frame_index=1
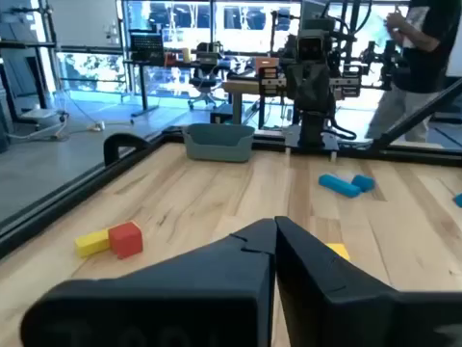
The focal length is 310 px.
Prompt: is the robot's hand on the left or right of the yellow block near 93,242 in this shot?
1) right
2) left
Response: 1

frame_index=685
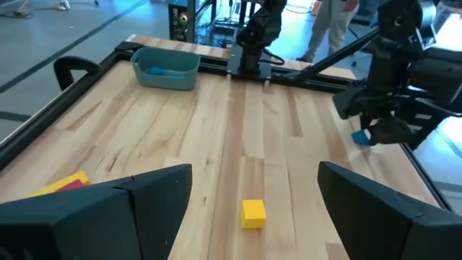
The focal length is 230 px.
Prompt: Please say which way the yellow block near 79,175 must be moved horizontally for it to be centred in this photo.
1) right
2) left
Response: 1

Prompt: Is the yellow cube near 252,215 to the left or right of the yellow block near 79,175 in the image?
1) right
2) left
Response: 1

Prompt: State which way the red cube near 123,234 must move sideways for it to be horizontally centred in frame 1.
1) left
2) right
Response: 2

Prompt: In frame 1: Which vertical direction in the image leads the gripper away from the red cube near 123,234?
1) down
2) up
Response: 2

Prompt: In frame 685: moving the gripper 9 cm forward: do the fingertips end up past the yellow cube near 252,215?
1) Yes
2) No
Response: 2

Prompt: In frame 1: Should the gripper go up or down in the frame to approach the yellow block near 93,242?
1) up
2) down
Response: 2

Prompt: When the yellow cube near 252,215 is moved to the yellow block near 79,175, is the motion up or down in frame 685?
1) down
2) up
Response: 2

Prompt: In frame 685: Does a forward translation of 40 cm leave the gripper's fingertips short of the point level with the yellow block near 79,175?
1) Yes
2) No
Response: 2

